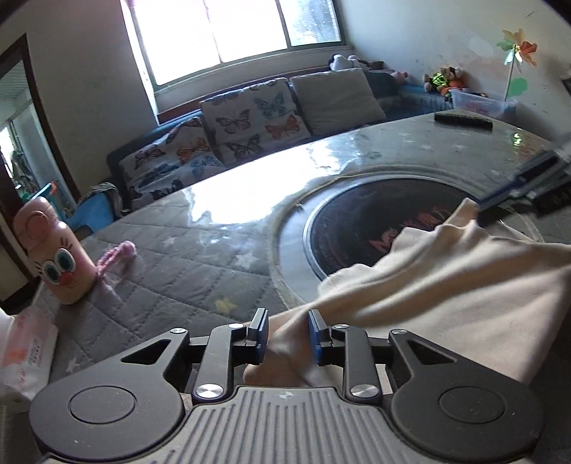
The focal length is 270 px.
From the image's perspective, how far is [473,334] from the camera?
12.5cm

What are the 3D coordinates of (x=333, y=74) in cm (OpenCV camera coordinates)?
(32.4, -126.1, 158.9)

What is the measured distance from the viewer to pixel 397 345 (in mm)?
81

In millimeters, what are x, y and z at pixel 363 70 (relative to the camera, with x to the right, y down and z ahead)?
(615, -1462, 1732)

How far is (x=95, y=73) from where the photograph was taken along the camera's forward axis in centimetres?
114.2

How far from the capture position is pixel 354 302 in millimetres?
172

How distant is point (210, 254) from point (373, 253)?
0.179m

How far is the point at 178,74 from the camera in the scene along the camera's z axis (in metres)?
1.966

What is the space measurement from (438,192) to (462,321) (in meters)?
0.221

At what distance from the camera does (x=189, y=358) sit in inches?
3.44

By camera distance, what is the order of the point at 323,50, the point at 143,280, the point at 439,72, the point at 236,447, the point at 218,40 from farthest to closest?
the point at 323,50
the point at 218,40
the point at 439,72
the point at 143,280
the point at 236,447

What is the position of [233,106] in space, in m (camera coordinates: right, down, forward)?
(-0.348, -0.914, 1.495)

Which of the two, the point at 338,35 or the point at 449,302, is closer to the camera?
the point at 449,302

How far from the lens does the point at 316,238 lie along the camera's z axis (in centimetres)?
27.8

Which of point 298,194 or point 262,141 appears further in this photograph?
point 262,141

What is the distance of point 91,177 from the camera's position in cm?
149.8

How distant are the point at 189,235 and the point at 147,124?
5.580 feet

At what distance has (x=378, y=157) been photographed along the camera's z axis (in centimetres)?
40.8

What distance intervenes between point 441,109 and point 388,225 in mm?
1823

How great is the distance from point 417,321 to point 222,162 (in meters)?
1.633

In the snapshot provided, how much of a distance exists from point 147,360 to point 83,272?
1.028 ft

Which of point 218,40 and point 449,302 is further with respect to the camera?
point 218,40

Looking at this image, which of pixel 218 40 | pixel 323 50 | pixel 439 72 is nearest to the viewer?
pixel 439 72
